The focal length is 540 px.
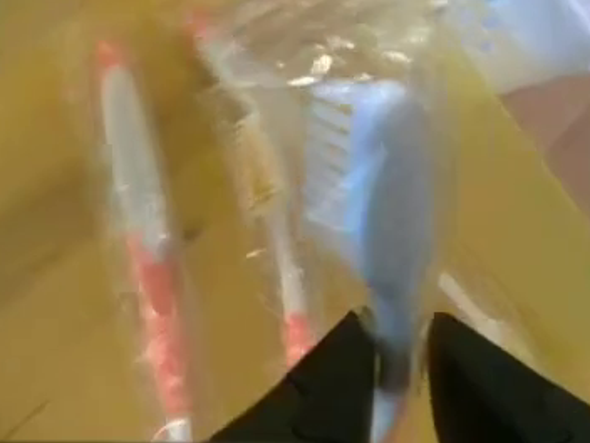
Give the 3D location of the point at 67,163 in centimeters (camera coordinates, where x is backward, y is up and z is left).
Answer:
(-17.6, 1.7, 6.9)

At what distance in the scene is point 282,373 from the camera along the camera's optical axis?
0.186m

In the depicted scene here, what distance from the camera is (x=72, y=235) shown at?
175 mm

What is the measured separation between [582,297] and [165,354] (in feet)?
0.572

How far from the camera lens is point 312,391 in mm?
71

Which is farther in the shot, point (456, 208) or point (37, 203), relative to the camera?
point (456, 208)

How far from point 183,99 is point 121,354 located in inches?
3.32

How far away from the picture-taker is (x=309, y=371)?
0.077m

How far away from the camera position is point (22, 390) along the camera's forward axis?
6.58 inches

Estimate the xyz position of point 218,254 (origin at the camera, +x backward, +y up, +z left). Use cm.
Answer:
(-18.5, -1.1, 2.5)

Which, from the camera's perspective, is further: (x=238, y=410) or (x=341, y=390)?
(x=238, y=410)

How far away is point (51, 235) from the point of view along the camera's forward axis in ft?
0.568

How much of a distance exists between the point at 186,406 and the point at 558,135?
184mm

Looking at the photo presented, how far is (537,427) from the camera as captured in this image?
0.059 meters

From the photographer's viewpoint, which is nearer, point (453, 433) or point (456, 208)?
point (453, 433)

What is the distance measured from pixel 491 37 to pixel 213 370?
0.135m

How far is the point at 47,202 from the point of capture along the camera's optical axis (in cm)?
17.4
